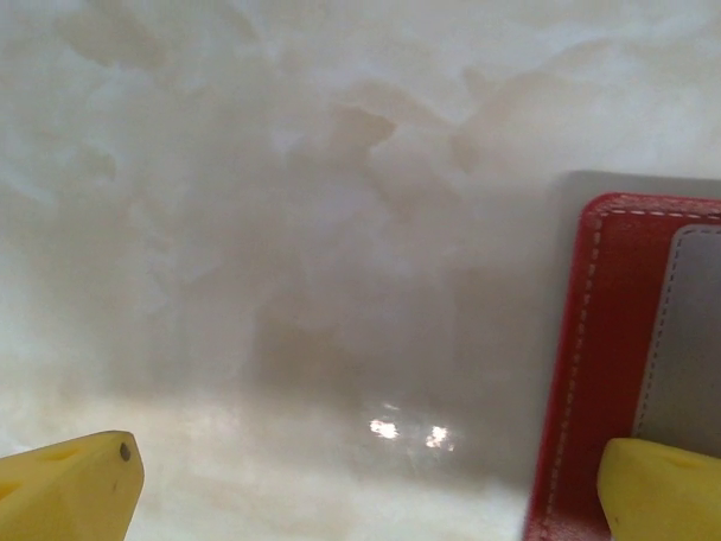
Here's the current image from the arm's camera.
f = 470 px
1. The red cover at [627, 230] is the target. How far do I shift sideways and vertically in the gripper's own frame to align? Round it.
Shift 5 cm right and 4 cm up.
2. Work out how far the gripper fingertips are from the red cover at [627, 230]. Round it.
Distance is 7 cm.
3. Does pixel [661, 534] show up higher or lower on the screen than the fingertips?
In the picture, pixel [661, 534] appears lower than the fingertips.
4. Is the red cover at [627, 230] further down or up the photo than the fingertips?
In the photo, the red cover at [627, 230] appears further up.
